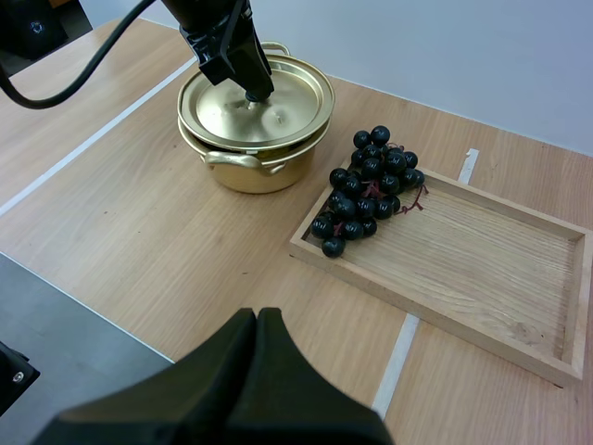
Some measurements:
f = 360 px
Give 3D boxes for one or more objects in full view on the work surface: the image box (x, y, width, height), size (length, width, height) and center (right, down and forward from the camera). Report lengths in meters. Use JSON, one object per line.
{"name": "gold metal pot", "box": [178, 119, 152, 75], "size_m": [0.136, 0.044, 0.092], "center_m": [-0.033, -0.049, 0.368]}

